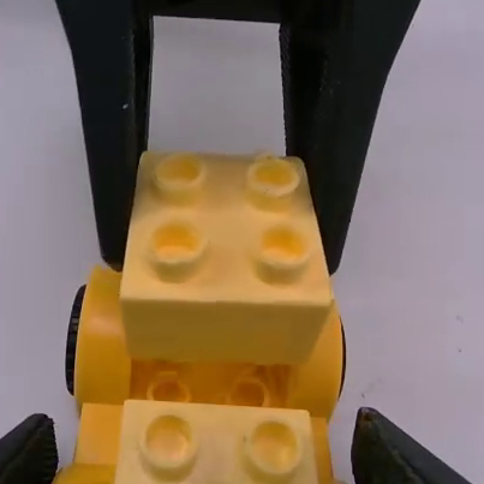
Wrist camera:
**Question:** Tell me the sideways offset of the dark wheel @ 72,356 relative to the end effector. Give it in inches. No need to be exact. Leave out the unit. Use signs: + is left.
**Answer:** 1

